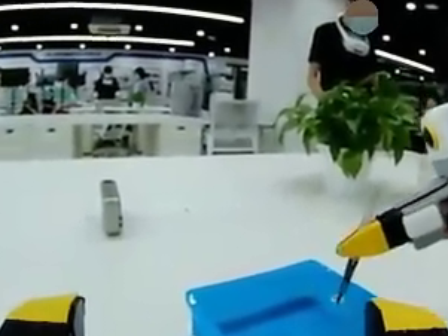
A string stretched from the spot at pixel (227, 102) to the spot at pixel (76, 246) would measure 9.4 feet.
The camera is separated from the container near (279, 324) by 1.0 feet.
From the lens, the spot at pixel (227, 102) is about 10.4 feet away.
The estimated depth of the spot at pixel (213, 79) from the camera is 17.1 feet.
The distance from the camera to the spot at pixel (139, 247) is 1.6 feet.
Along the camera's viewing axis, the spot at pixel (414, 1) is 10.7 feet out.
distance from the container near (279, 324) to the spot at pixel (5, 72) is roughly 18.8 feet
